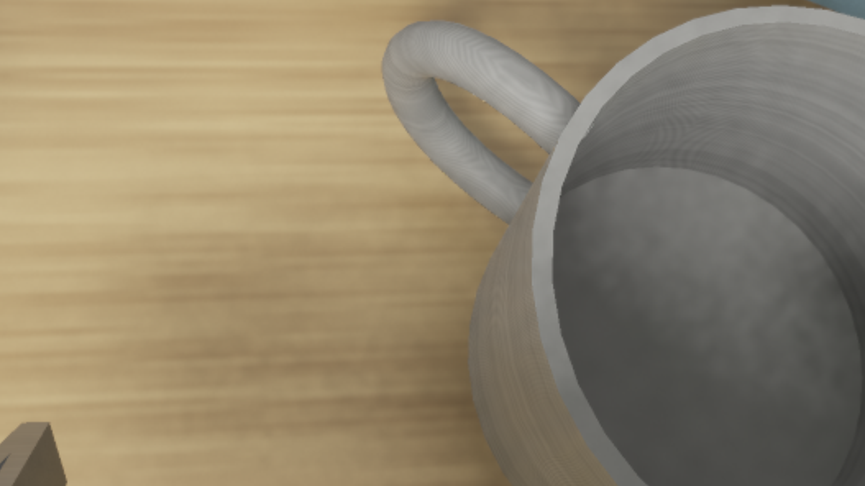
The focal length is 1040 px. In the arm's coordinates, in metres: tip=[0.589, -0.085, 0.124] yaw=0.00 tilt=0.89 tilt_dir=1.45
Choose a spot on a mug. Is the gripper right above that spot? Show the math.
Mug: at (760, 291)
Going straight down, the gripper lands at: (432, 479)
Error right in the picture ~ 0.071 m
Error up in the picture ~ 0.039 m
Picture right, in the arm's axes = (cos(yaw), sin(yaw)) = (cos(0.00), sin(0.00)) = (1.000, 0.000)
Picture up, in the arm's axes = (-sin(yaw), cos(yaw)) = (0.000, 1.000)
Move = error right * picture right + error up * picture up = 0.071 * (1.000, 0.000) + 0.039 * (0.000, 1.000) = (0.071, 0.039) m
Goal = tip + move = (0.589, -0.085) + (0.071, 0.039) = (0.660, -0.046) m
Length of the move = sqrt(0.071**2 + 0.039**2) = 0.081 m
Lined up (within 0.02 m)? 0.081 >= 0.02, so no
